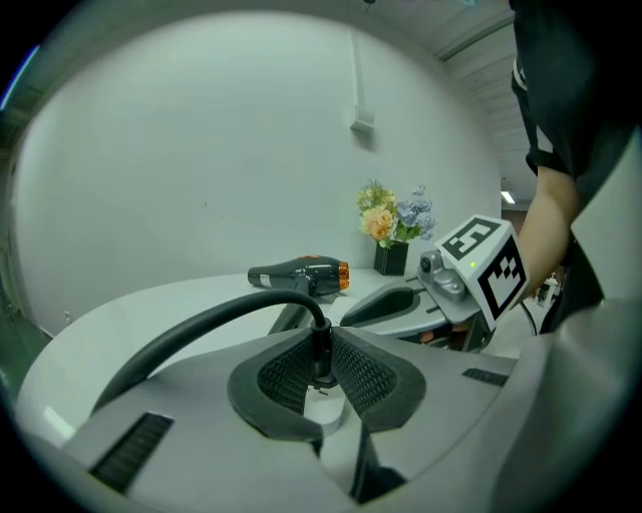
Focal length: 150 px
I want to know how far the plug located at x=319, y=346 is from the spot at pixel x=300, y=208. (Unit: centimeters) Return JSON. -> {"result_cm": 47.4}
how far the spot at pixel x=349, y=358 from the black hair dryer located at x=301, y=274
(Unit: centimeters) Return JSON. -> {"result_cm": 22.7}
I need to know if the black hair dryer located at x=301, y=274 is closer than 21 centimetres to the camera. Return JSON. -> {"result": false}
